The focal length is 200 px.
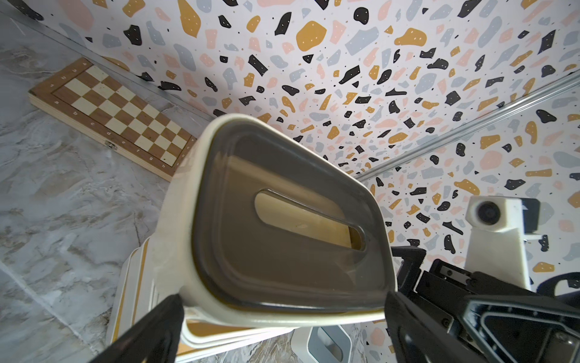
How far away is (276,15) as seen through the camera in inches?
16.28

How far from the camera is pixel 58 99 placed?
344 mm

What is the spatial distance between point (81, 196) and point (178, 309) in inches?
15.73

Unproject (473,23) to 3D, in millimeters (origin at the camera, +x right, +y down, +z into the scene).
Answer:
(410, -340, 448)

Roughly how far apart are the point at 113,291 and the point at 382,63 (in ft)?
2.373

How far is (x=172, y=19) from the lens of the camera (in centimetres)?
40.9

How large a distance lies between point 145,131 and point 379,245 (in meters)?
0.478

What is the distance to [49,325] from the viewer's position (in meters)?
0.282

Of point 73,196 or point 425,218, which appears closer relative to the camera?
point 73,196

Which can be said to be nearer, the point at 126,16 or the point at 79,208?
the point at 79,208

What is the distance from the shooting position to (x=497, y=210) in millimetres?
190

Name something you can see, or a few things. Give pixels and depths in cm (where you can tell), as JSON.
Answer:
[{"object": "dark olive-brown-lidded box", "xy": [282, 226]}, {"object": "wooden chessboard", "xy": [115, 116], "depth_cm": 39.6}]

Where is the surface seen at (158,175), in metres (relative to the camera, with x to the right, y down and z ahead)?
(-0.276, -0.027, 0.439)

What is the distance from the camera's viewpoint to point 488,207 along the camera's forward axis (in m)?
0.197

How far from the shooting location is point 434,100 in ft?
2.046

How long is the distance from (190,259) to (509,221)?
25.8cm

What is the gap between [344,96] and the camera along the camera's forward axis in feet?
1.955
